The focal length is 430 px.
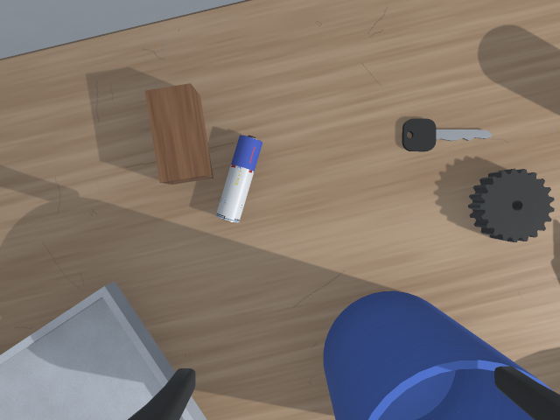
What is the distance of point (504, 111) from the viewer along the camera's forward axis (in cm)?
25.6

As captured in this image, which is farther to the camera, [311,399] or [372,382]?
[311,399]

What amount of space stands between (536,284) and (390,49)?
6.59 inches

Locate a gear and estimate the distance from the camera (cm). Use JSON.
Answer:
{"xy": [511, 205], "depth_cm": 24.1}

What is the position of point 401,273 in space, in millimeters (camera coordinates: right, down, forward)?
(74, 39, 259)

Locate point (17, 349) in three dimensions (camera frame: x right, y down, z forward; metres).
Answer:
(-0.152, 0.081, 0.247)

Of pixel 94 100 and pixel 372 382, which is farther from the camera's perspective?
pixel 94 100

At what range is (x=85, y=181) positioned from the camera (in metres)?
0.260

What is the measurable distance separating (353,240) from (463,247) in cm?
6.7

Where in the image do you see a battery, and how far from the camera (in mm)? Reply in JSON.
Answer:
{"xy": [239, 178], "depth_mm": 244}

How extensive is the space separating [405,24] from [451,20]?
0.091ft

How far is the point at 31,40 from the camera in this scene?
2.538 feet

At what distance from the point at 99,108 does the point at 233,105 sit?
0.082 metres

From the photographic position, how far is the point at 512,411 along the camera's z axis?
19.2 centimetres

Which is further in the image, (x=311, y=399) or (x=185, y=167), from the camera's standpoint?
(x=311, y=399)

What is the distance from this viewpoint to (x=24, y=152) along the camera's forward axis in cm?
26.0

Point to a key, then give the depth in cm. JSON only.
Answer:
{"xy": [430, 135], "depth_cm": 25.3}

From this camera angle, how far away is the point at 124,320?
246mm

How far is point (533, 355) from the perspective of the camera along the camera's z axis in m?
0.258

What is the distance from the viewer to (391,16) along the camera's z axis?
0.256 metres

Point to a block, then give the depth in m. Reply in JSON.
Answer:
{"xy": [178, 134], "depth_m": 0.232}
